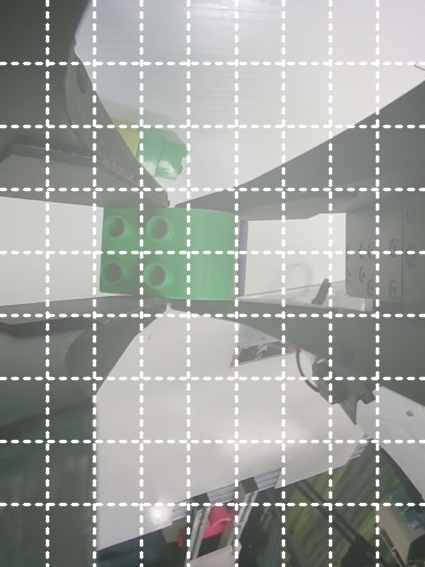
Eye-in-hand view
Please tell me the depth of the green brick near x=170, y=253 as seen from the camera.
Roughly 14.0cm.
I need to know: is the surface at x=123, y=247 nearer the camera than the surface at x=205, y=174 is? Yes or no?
Yes
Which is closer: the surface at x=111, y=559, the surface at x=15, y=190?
Pretty sure it's the surface at x=15, y=190.
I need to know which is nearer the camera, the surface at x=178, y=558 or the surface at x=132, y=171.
That would be the surface at x=132, y=171.
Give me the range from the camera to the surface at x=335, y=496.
About 383.5cm.
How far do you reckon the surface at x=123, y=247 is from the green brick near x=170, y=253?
Approximately 1.7cm.
